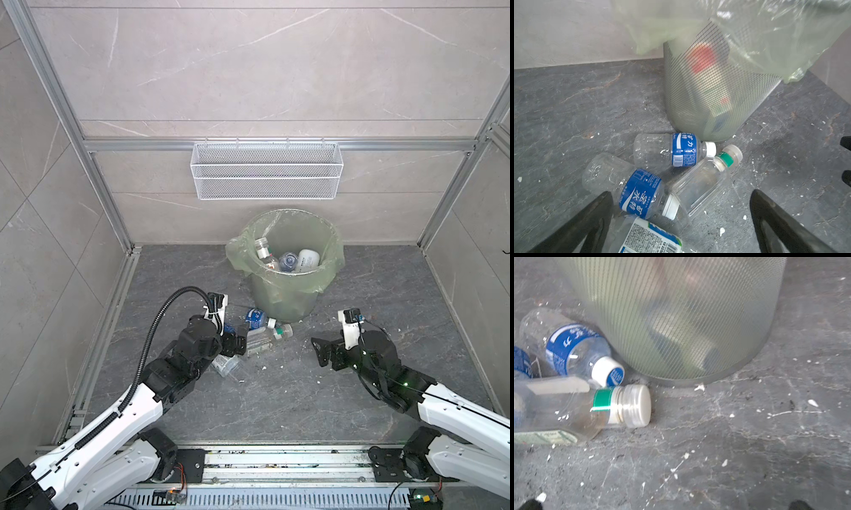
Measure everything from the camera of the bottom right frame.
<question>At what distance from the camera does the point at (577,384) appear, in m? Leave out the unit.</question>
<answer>0.251</answer>
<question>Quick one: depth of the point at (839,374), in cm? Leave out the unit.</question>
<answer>26.1</answer>
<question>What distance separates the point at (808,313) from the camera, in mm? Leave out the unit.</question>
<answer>305</answer>
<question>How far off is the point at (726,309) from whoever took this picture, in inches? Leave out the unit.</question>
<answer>8.2</answer>
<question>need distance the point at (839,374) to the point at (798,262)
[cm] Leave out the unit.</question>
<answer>17.9</answer>
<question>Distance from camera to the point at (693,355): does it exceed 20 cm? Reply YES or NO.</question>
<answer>YES</answer>
